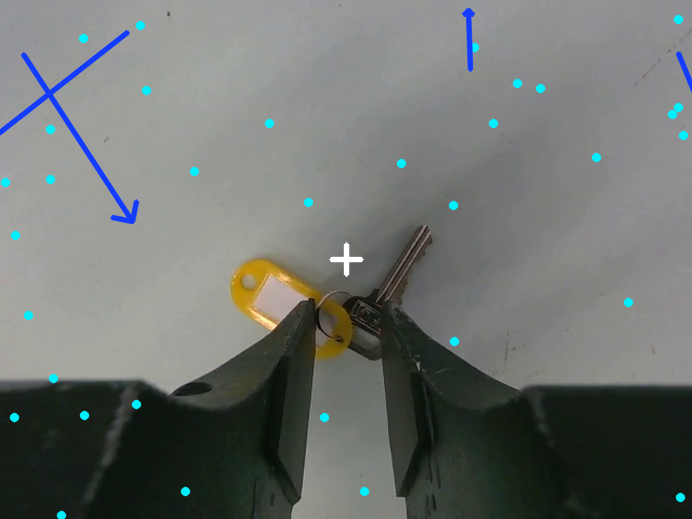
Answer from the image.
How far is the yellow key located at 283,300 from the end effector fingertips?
I estimate 23 millimetres.
